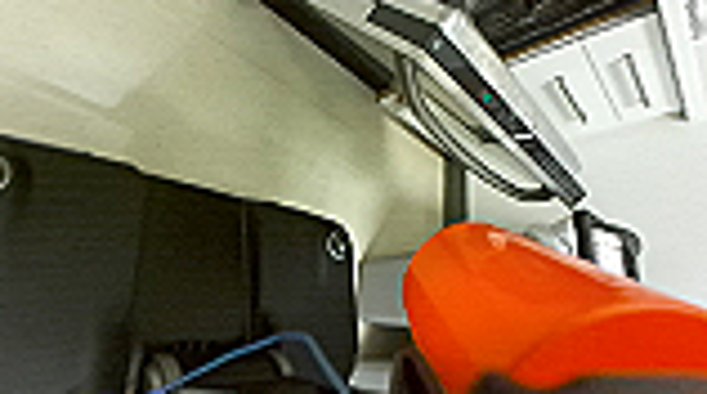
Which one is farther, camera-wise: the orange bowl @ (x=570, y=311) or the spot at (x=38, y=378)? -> spot at (x=38, y=378)
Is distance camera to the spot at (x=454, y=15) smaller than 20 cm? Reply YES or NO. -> NO
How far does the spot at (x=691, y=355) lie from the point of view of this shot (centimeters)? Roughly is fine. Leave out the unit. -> 11
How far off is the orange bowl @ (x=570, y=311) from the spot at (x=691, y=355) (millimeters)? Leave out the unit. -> 37
